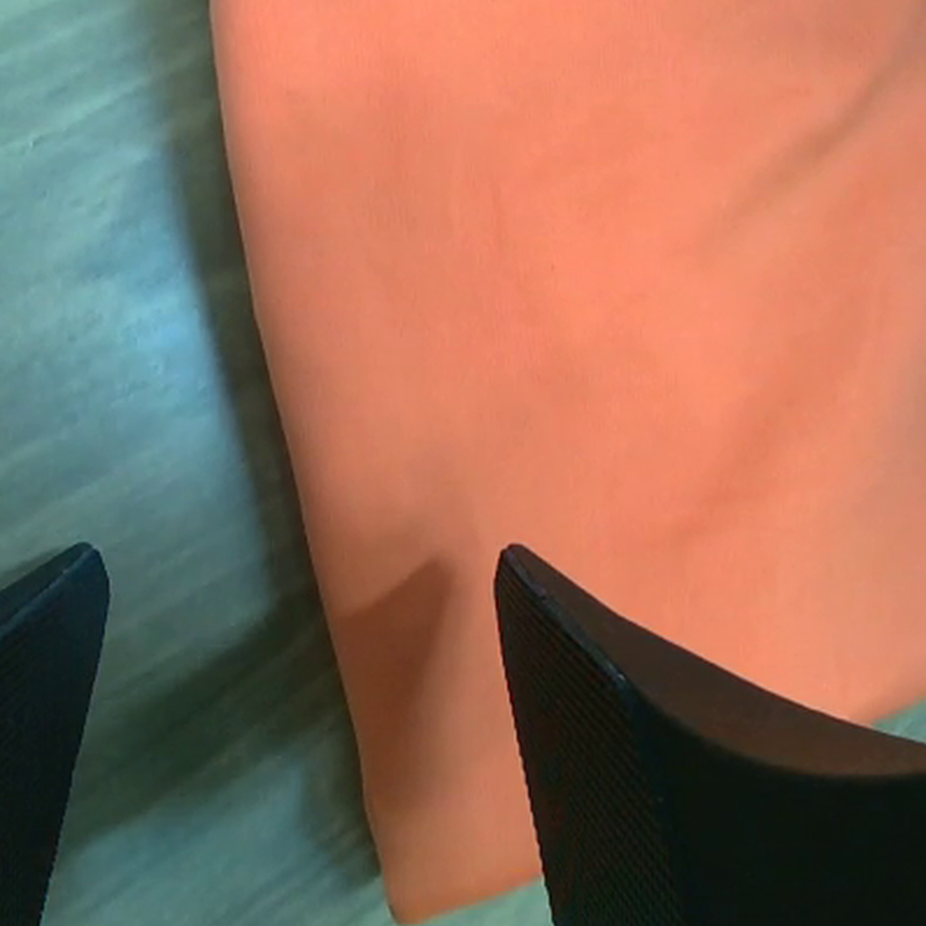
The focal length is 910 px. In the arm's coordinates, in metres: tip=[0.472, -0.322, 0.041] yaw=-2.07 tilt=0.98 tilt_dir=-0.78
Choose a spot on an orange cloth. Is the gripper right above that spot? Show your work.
Orange cloth: at (657, 194)
Where the gripper would land: (262, 559)
Gap right in the image: about 0.078 m
Gap up in the image: about 0.071 m
Image right, in the arm's axes = (cos(yaw), sin(yaw)) = (cos(-2.07), sin(-2.07)) = (-0.479, -0.878)
Image up, in the arm's axes = (-sin(yaw), cos(yaw)) = (0.878, -0.479)
Move = gap right * image right + gap up * image up = 0.078 * (-0.479, -0.878) + 0.071 * (0.878, -0.479) = (0.025, -0.102) m
New position = tip + move = (0.472, -0.322) + (0.025, -0.102) = (0.497, -0.424) m
Distance to move = sqrt(0.025^2 + (-0.102)^2) = 0.105 m
Lined up (within 0.02 m)? 0.105 >= 0.02, so no
